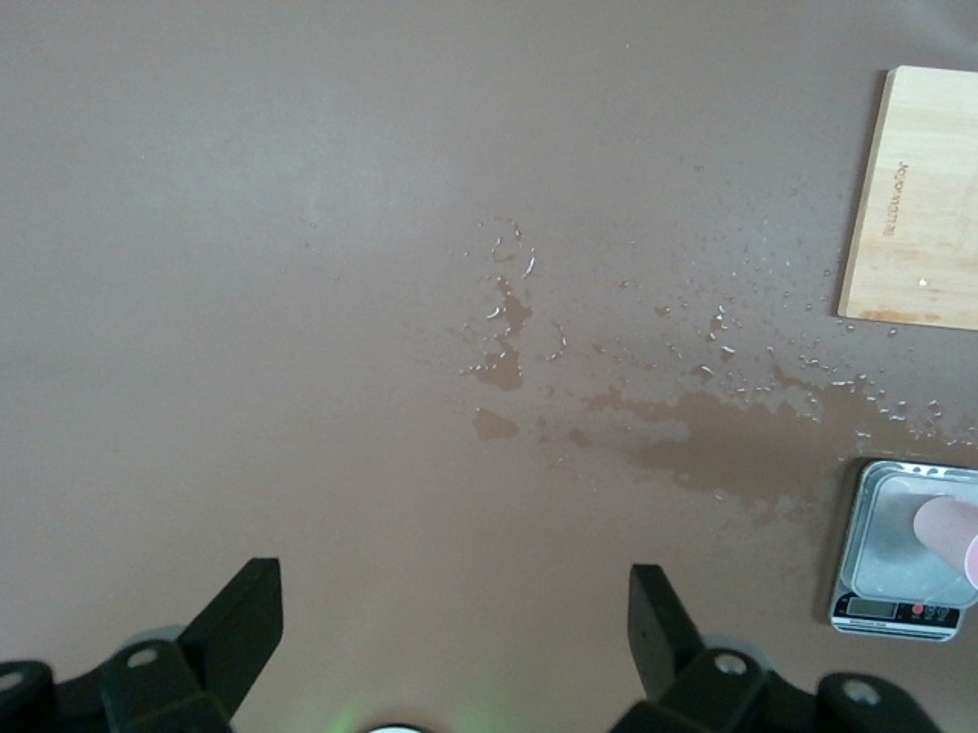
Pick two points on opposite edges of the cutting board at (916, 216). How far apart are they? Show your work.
True size ~ 24.1 cm
Edge pixels: (907, 323), (929, 69)
Size in the image = sqrt((929 - 907)**2 + (323 - 69)**2) = 255 px
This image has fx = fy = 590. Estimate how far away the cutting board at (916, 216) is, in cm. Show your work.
Depth = focal length * true size / size in the image = 590 * 24.1 / 255 = 55.8 cm
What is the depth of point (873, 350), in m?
0.620
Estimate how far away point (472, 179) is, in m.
0.592
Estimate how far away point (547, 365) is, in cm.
62.7
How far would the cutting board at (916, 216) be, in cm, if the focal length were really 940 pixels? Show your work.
Depth = focal length * true size / size in the image = 940 * 24.1 / 255 = 88.8 cm
